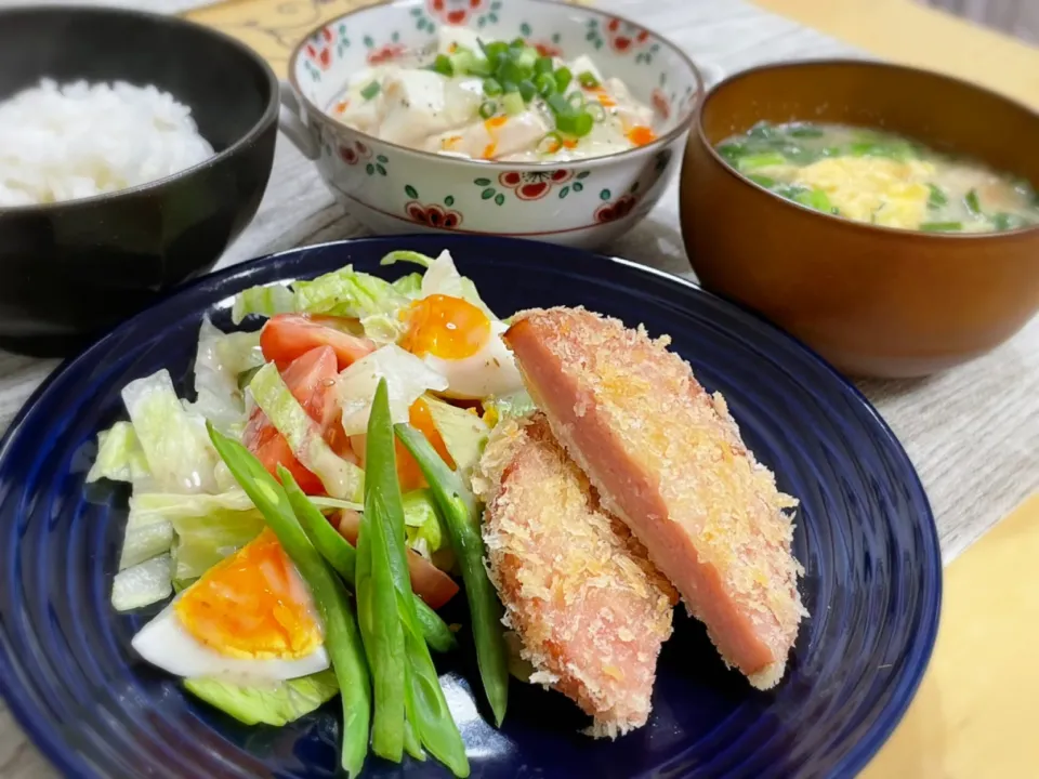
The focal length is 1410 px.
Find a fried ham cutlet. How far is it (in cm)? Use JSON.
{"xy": [670, 477], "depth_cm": 34.5}
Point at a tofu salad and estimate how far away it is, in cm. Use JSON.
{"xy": [494, 102], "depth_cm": 48.7}
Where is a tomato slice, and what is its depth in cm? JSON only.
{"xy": [315, 404], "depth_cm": 38.0}
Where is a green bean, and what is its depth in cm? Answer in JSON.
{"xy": [470, 565], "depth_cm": 35.4}
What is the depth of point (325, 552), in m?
0.35
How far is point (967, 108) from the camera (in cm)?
47.6
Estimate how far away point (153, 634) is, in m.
0.33
